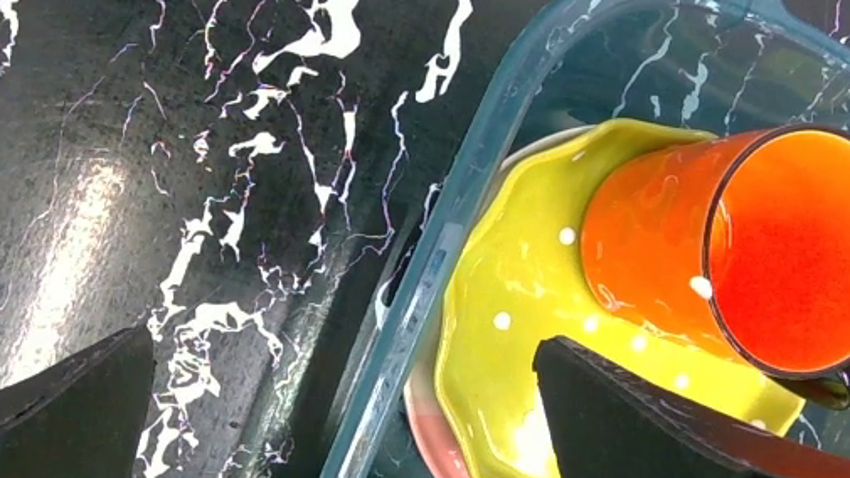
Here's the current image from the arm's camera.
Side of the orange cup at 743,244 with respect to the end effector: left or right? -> Right
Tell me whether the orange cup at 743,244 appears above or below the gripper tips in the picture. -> Above
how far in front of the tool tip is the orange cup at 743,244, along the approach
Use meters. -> 0.117 m
